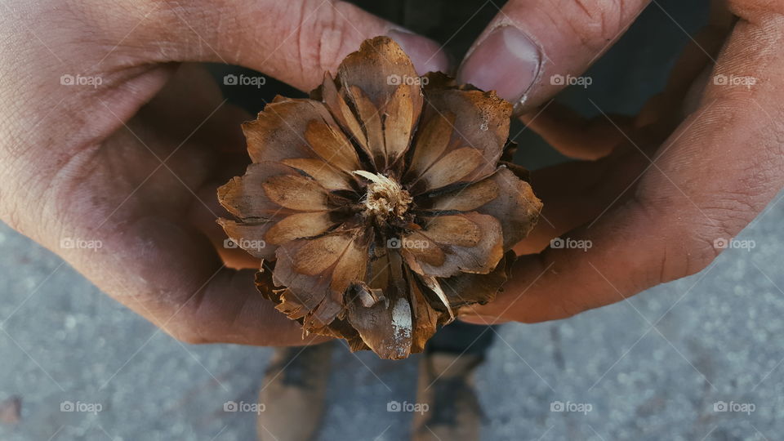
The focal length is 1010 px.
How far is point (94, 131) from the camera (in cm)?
25.1
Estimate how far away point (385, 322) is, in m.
0.199
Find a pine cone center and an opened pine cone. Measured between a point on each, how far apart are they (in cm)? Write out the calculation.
Pine cone center: pixel (385, 197), depth: about 19.8 cm
Opened pine cone: pixel (380, 201), depth: about 19.8 cm
Gap in the image plane: about 0.1 cm
Depth gap = 19.8 - 19.8 = 0.0 cm
Straight-line distance = sqrt(gap in the image plane^2 + depth gap^2) = sqrt(0.1^2 + 0.0^2) = 0.1 cm
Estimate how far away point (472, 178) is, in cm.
20.1
